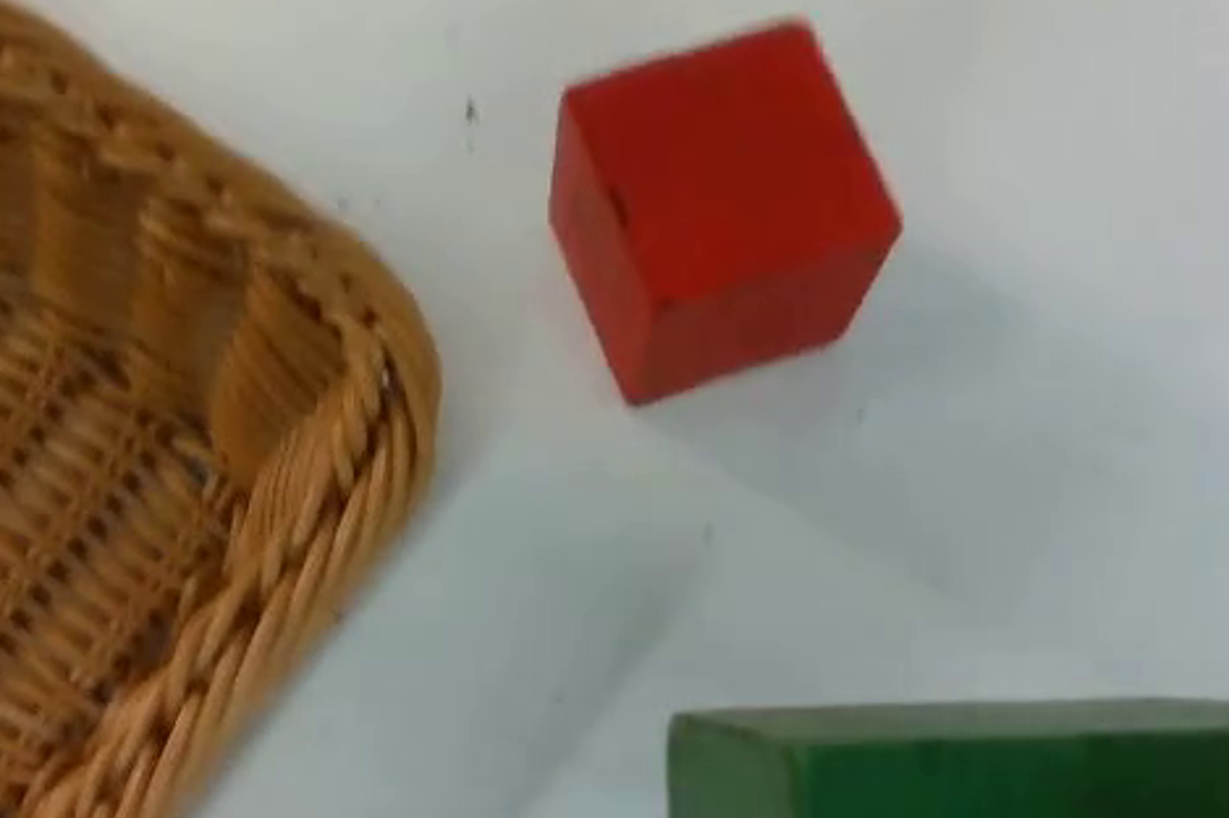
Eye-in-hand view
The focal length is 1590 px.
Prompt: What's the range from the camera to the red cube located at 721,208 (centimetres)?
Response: Depth: 28.9 centimetres.

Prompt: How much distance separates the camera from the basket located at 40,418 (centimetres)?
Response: It's about 31.6 centimetres away.

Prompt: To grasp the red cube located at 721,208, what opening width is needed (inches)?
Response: 2.5 inches, roughly.

